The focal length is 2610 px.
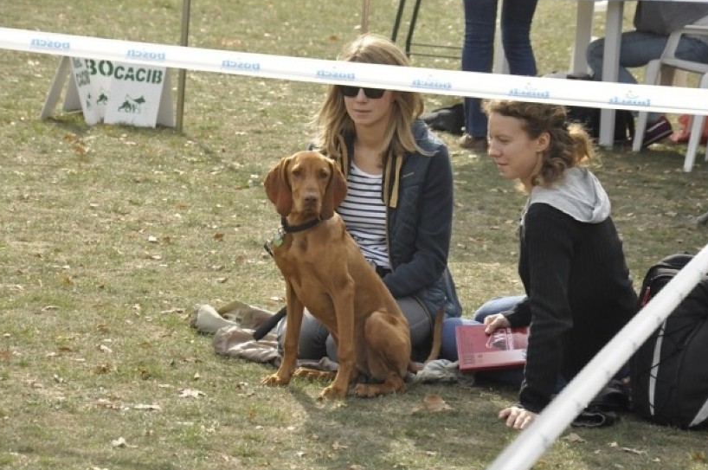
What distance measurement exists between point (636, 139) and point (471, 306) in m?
8.00

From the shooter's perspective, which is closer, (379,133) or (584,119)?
(379,133)

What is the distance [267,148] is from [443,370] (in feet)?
32.5

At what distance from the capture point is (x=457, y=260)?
15.0 m

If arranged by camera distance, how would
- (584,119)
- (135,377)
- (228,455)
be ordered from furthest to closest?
(584,119), (135,377), (228,455)

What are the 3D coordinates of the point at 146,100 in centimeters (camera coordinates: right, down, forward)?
(-164, -106, 2063)

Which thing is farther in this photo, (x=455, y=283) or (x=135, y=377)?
(x=455, y=283)

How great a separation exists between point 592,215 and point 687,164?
10432 millimetres

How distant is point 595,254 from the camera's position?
31.7ft

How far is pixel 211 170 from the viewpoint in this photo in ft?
61.5

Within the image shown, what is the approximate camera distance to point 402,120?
10906mm

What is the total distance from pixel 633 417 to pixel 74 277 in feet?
13.8

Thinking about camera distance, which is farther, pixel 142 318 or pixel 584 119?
pixel 584 119

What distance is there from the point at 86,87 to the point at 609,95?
11458 millimetres

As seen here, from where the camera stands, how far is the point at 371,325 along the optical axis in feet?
33.7

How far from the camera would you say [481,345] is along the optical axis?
1063 centimetres

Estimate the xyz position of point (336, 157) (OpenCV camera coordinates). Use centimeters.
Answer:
(-8, -33, 1107)

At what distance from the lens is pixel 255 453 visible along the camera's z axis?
8.73 metres

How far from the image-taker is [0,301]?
1205 cm

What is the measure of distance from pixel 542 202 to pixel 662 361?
0.73 metres

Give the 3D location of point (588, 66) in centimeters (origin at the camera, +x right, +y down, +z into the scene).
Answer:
(199, -143, 2208)

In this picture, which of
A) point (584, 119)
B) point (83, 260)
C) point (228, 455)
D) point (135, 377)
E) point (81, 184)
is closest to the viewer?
point (228, 455)

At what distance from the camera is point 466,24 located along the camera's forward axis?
20.1 m
